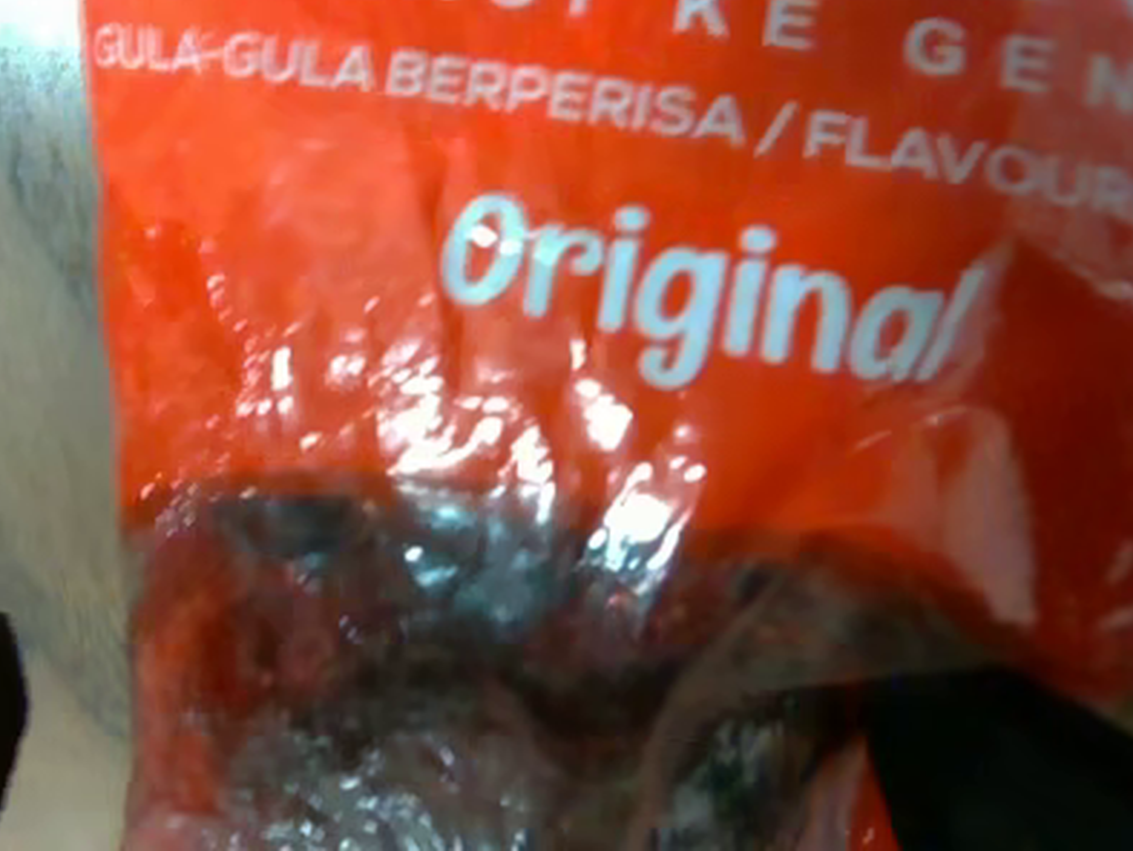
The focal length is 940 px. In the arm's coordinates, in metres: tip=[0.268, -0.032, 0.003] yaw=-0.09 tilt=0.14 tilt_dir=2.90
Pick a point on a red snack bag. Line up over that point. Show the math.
Red snack bag: pixel (728, 234)
Going straight down, the gripper lands at: (449, 563)
Gap right in the picture ~ 0.023 m
Gap up in the picture ~ 0.050 m
Picture right, in the arm's axes = (cos(yaw), sin(yaw)) = (cos(-0.09), sin(-0.09)) = (0.996, -0.090)
Picture up, in the arm's axes = (-sin(yaw), cos(yaw)) = (0.090, 0.996)
Move = gap right * picture right + gap up * picture up = 0.023 * (0.996, -0.090) + 0.050 * (0.090, 0.996) = (0.027, 0.048) m
Goal = tip + move = (0.268, -0.032) + (0.027, 0.048) = (0.295, 0.016) m
Length of the move = sqrt(0.027**2 + 0.048**2) = 0.055 m
Lined up before moving (within 0.02 m)? 0.055 >= 0.02, so no
